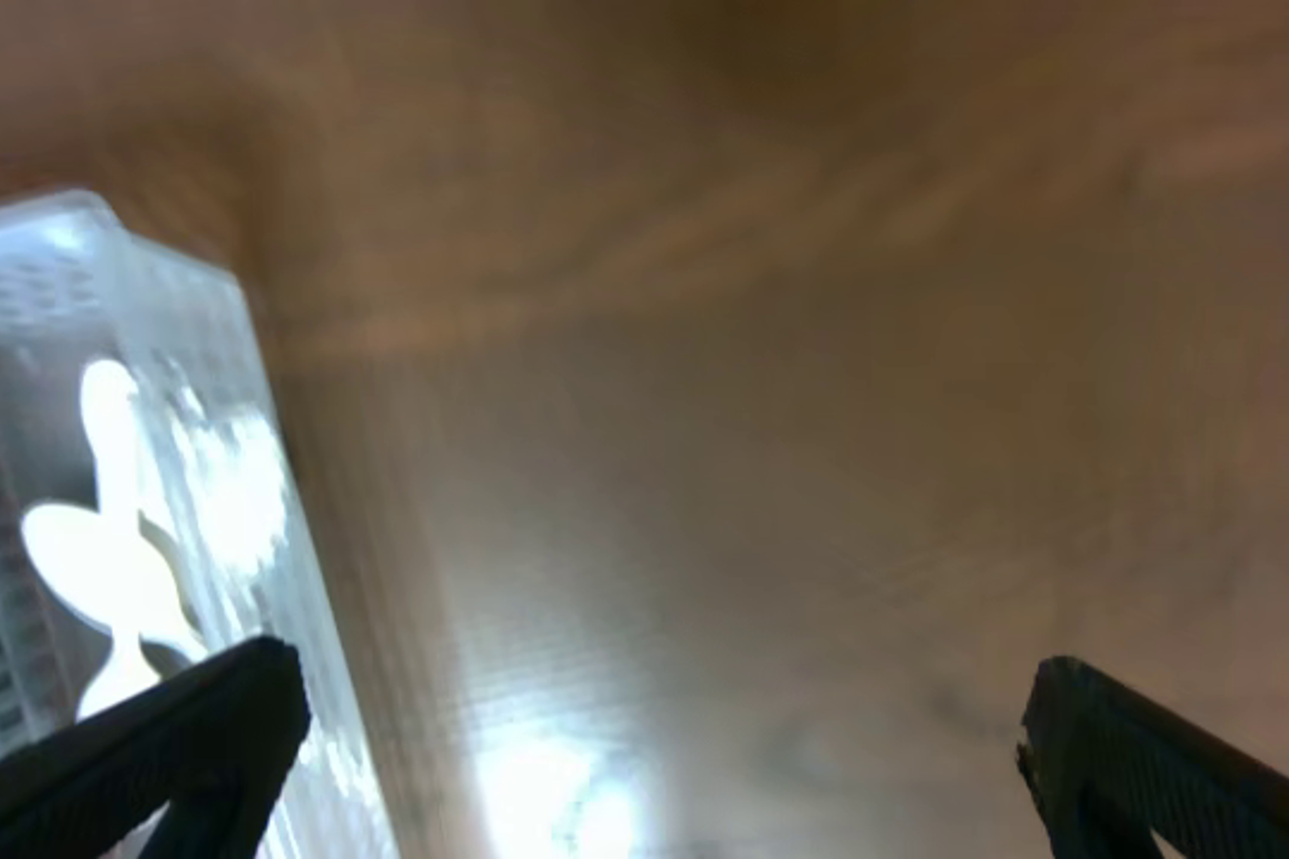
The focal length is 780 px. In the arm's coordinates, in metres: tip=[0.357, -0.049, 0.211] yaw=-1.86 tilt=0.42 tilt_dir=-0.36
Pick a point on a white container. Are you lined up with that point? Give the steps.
White container: pixel (36, 289)
Where the gripper would land: (643, 505)
Gap right in the image ≈ -0.210 m
Gap up in the image ≈ 0.078 m
Image right, in the arm's axes = (cos(yaw), sin(yaw)) = (cos(-1.86), sin(-1.86)) = (-0.285, -0.958)
Image up, in the arm's axes = (-sin(yaw), cos(yaw)) = (0.958, -0.285)
Move = gap right × image right + gap up × image up = -0.210 × (-0.285, -0.958) + 0.078 × (0.958, -0.285) = (0.135, 0.179) m
Target = tip + move = (0.357, -0.049) + (0.135, 0.179) = (0.492, 0.130) m
Length of the move = √(0.135² + 0.179²) = 0.224 m
Lined up (within 0.02 m)? 0.224 ≥ 0.02, so no
